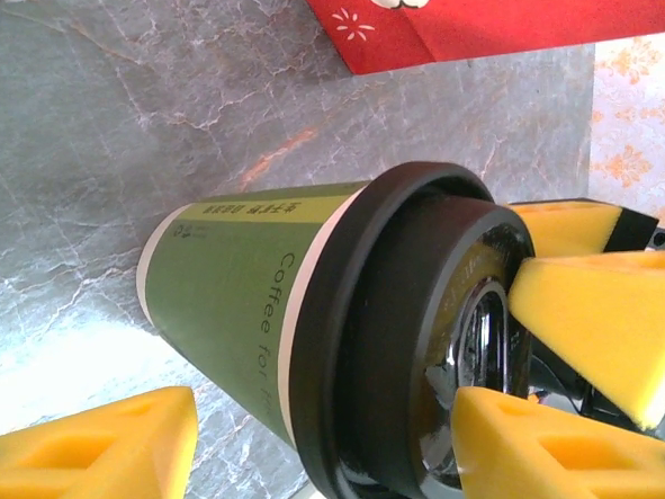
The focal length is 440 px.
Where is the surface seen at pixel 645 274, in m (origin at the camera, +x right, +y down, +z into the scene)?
(0.068, 0.005, 0.098)

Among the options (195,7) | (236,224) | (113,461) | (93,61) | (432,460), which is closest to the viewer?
(113,461)

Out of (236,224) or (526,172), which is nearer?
(236,224)

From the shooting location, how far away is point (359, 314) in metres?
0.088

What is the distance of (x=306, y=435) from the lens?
0.280 feet

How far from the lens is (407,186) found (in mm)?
94

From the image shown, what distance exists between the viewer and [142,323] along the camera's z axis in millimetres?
168

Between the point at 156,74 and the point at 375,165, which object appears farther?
the point at 375,165

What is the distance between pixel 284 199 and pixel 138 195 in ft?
0.240

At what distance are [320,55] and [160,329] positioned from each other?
0.152 m

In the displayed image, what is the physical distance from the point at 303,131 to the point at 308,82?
0.024m

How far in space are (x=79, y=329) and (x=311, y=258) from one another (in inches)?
4.20

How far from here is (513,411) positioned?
80mm

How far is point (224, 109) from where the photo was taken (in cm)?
18.4

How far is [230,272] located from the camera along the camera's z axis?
112mm

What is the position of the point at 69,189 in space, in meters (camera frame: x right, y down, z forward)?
(-0.088, -0.020, 0.144)

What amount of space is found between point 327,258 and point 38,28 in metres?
0.122

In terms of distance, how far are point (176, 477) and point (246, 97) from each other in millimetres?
155

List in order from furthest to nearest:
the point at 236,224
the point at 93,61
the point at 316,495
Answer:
the point at 316,495 > the point at 93,61 > the point at 236,224

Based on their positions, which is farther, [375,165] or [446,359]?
[375,165]

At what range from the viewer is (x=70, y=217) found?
0.145 meters

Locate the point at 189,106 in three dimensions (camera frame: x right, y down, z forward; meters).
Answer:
(-0.057, -0.057, 0.172)

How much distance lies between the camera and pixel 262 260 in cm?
10.3
